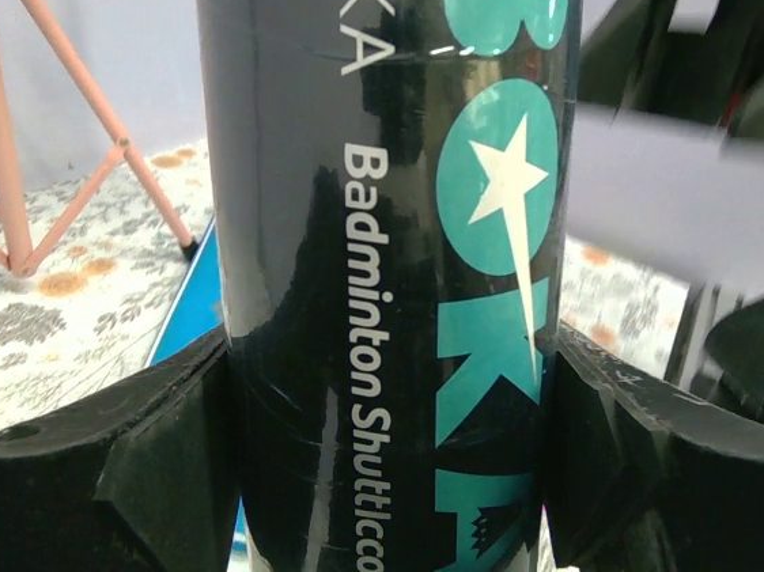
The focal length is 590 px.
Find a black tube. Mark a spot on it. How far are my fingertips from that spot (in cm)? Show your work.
Where the fingertips would meet: pixel (400, 326), depth ≈ 14.9 cm
Black tube: pixel (388, 25), depth ≈ 7.3 cm
Forward = object depth − fingertip depth = 7.3 − 14.9 = -7.6 cm
Right of the fingertips ≈ 0.0 cm
Down from the fingertips ≈ -4.7 cm
Straight-line distance = √(forward² + right² + down²) = √((-7.6)² + 0.0² + (-4.7)²) = 8.9 cm
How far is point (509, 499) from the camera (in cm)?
10.0
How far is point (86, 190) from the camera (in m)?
0.504
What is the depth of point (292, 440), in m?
0.094
